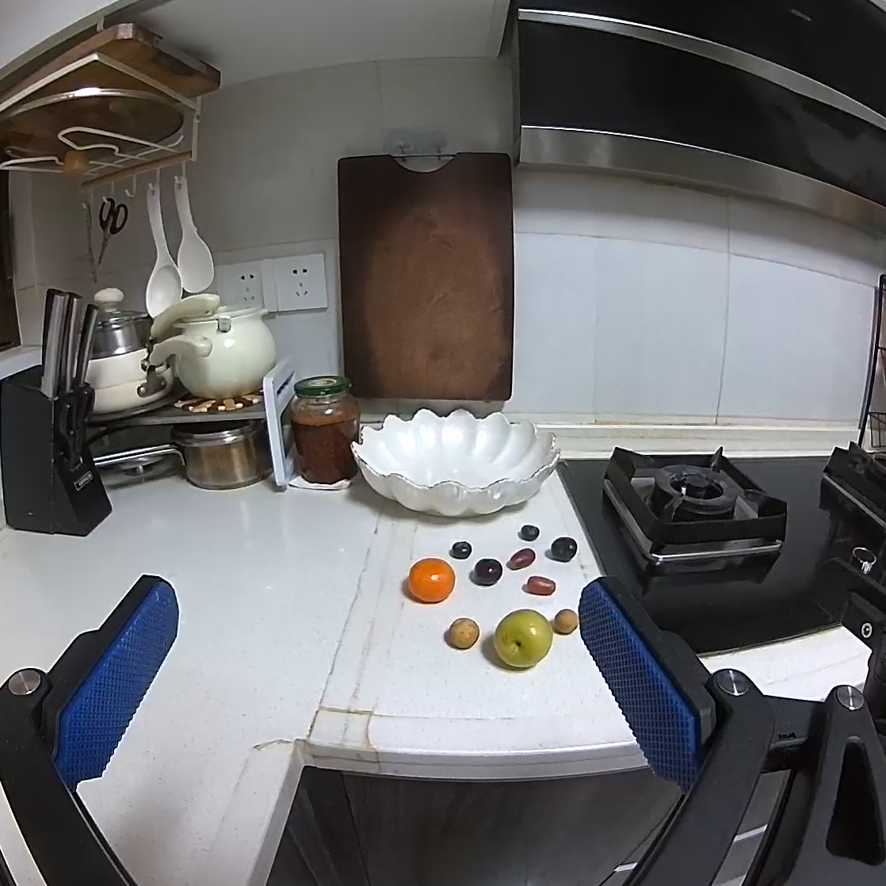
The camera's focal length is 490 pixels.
Operator: which is narrower irl: the green apple near column 522, row 636 or the wooden cutting board near column 425, row 243?
Robot: green apple
Operator: Which direction in the image, down or up, should the wooden cutting board near column 425, row 243 be moved toward the black gas hob near column 720, row 601?
Robot: down
Operator: The small brownish-yellow fruit near column 464, row 633 stays put; to reach it, must the wooden cutting board near column 425, row 243 move farther from the camera or closer to it?
Robot: closer
Operator: Is the scalloped white bowl near column 456, row 464 closer to the camera or farther from it than the green apple near column 522, row 636?
Robot: farther
Operator: Along the horizontal axis of the image, is the black gas hob near column 720, row 601 left or right of the wooden cutting board near column 425, row 243?
Robot: right
Operator: The wooden cutting board near column 425, row 243 won't move. To reach it, does the small brownish-yellow fruit near column 464, row 633 go up or down in the image?
Robot: up
Operator: To put the black gas hob near column 720, row 601 where the scalloped white bowl near column 456, row 464 is, should it go right or left in the photo?
Robot: left
